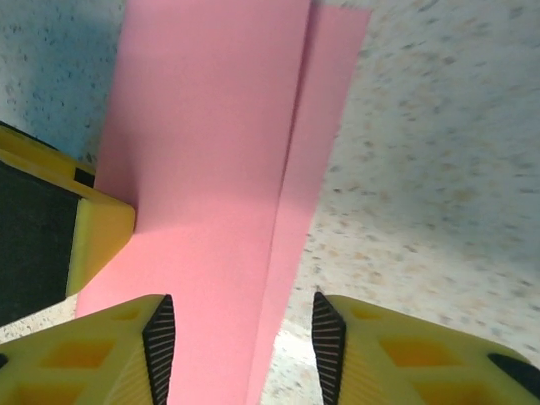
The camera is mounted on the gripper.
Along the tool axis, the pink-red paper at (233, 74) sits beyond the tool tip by 9 cm.
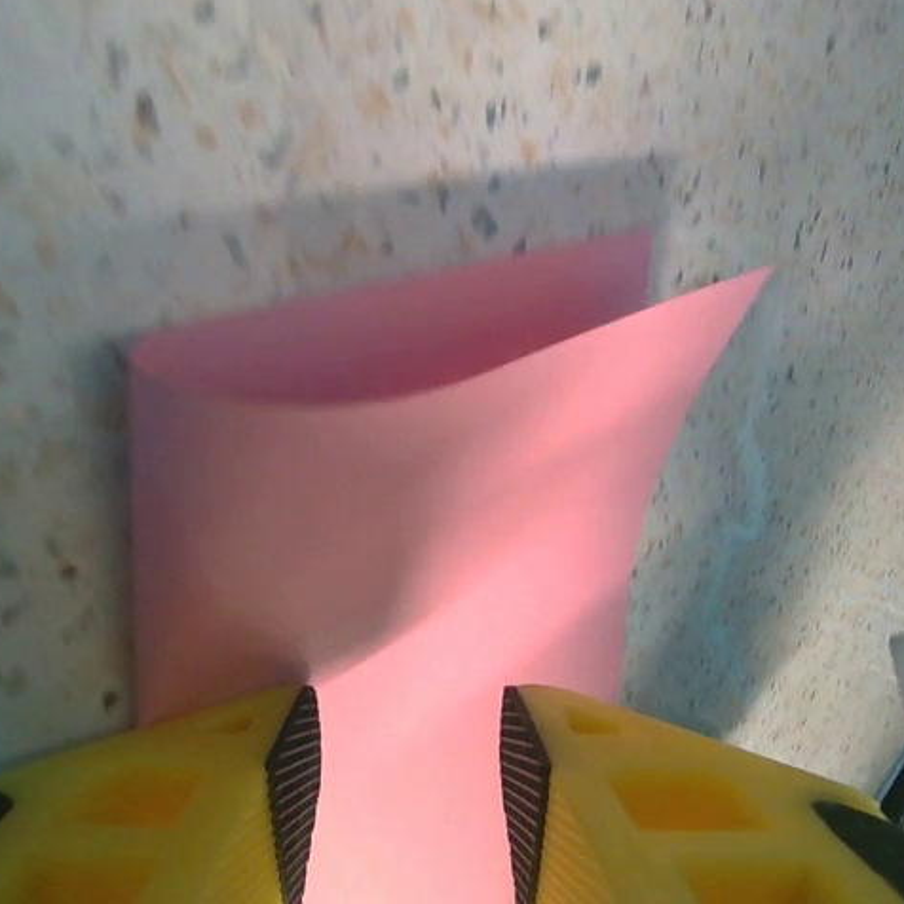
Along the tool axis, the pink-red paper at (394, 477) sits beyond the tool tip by 1 cm.
